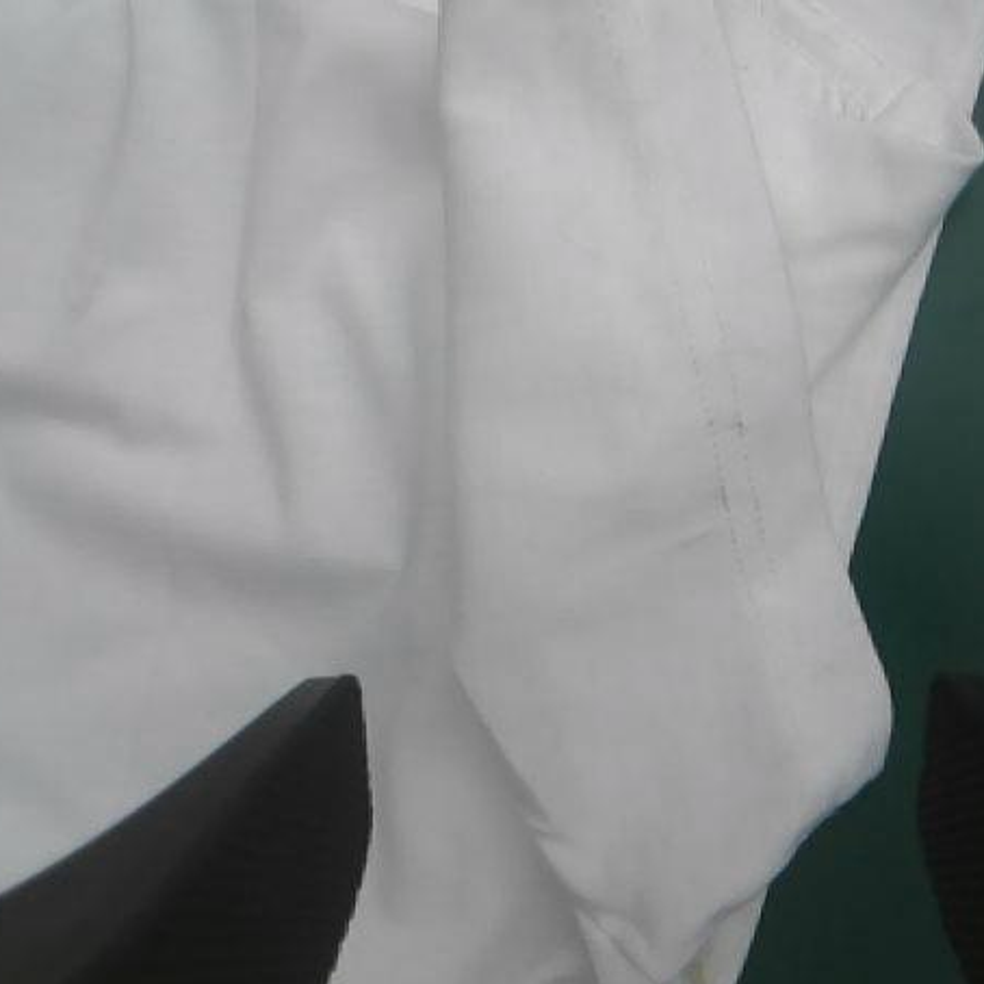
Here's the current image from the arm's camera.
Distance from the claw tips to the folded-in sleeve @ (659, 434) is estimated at 11.7 cm.
